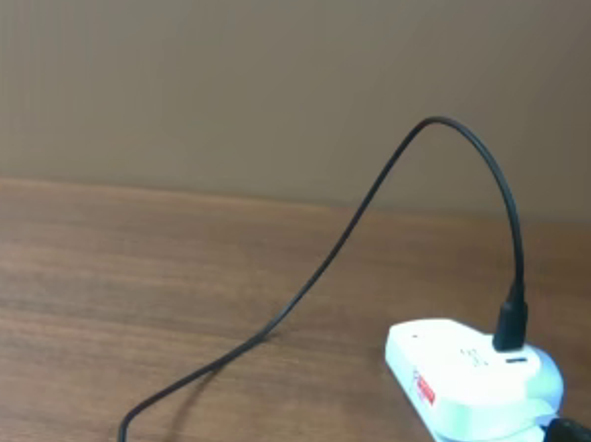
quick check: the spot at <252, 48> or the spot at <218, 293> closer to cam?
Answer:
spot at <218, 293>
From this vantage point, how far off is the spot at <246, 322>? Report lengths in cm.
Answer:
44.3
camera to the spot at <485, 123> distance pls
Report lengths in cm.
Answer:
58.9
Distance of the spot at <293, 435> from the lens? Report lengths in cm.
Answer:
35.3
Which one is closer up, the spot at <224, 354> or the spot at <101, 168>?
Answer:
spot at <224, 354>
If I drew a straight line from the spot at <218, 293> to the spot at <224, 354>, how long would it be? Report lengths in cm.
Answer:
7.3
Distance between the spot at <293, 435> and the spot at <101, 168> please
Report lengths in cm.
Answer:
38.2
